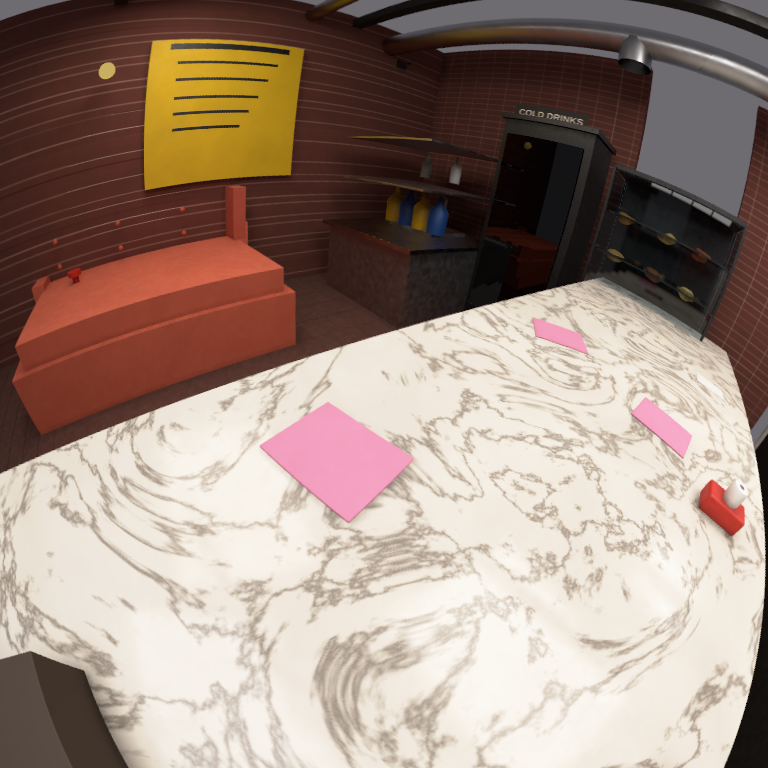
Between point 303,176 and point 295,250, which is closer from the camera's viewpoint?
point 303,176

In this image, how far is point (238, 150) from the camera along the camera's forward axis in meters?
2.370

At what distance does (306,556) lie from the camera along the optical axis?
0.427 meters

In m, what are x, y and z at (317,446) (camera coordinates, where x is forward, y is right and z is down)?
(0.591, -0.120, 0.112)

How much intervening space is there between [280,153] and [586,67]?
3274 millimetres

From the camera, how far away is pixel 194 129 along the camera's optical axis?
78.15 inches

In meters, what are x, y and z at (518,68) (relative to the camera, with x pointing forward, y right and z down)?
(2.356, 1.498, -3.514)

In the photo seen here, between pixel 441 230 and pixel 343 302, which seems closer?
pixel 441 230

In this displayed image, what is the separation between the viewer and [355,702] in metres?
0.270

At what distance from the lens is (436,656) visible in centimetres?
32.8

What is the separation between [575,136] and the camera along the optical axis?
183.9 centimetres

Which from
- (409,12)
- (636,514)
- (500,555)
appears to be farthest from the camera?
(409,12)

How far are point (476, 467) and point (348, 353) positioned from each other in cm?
43.6

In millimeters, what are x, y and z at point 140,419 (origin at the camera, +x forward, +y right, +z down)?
(570, -505, 74)

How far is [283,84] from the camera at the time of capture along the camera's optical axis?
2.181m

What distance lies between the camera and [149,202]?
7.072 feet

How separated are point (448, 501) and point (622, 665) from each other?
1.384 feet

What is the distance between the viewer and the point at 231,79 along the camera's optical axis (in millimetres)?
1870

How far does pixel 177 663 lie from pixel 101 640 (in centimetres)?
12.3

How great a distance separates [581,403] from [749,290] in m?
2.889

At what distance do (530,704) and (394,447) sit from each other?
49.0 cm

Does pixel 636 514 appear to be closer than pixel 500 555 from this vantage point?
No

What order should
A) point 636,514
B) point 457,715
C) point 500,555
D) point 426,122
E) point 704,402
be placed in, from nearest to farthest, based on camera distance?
1. point 457,715
2. point 500,555
3. point 636,514
4. point 704,402
5. point 426,122
